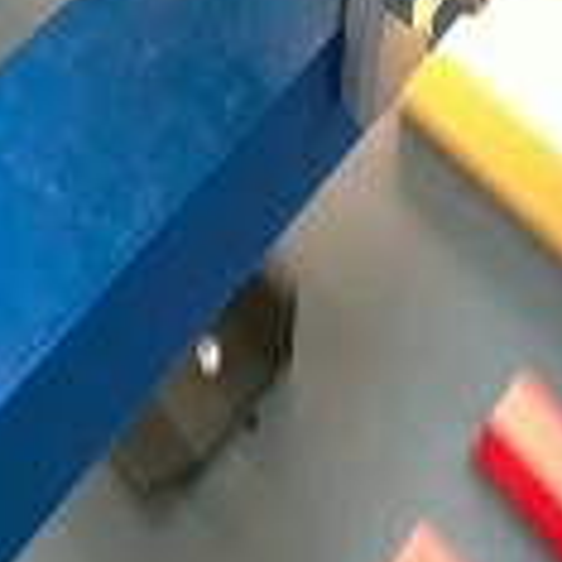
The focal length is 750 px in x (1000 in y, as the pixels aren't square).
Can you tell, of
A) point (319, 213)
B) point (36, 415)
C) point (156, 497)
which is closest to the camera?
point (36, 415)

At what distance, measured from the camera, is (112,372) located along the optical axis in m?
0.12

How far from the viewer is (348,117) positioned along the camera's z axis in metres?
0.14

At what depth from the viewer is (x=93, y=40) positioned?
0.408 feet

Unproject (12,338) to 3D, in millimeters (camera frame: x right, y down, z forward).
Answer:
(-37, 6, 102)

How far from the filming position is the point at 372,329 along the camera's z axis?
1.162ft

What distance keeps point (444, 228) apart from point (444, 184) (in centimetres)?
1.9

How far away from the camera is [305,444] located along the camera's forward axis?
335mm

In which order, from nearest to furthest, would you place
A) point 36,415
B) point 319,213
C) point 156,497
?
point 36,415, point 156,497, point 319,213

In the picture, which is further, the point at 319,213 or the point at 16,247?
the point at 319,213

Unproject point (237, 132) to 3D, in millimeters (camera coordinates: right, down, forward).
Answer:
(-7, -18, 116)

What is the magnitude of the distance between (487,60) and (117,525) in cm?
22.4

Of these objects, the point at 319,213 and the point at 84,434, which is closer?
the point at 84,434

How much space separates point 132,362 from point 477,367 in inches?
9.98

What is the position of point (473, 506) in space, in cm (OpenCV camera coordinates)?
(7.9, 6.9, 32.6)

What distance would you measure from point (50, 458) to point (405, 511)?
232mm

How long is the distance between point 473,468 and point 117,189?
253 millimetres

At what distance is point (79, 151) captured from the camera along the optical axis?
0.377 feet

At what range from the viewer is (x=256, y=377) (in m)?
0.34

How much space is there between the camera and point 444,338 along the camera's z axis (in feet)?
1.16

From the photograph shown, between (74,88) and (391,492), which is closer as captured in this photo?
(74,88)

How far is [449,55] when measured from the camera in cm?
34.8

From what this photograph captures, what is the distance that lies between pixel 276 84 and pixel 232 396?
22.5cm
